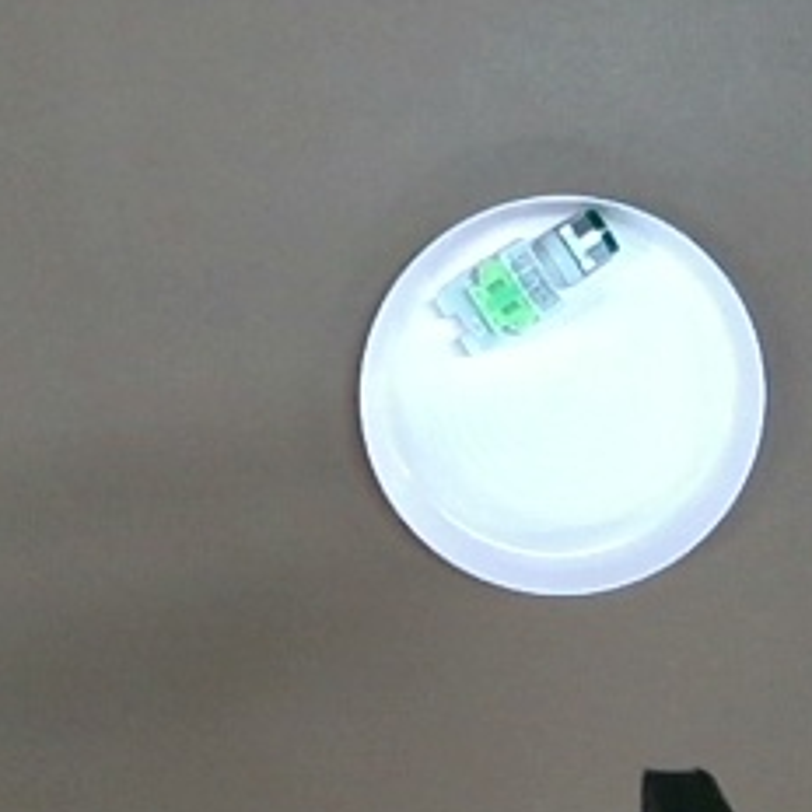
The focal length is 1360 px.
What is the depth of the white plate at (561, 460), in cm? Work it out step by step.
Physical size ≈ 18.4 cm
Edge pixels: (362, 395), (764, 395)
Apparent size = 764 - 362 = 402 px
Distance = focal length · physical size / apparent size = 1360 · 18.4 / 402 = 62.2 cm
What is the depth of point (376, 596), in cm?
64.9
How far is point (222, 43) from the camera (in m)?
0.639
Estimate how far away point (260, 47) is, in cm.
63.8
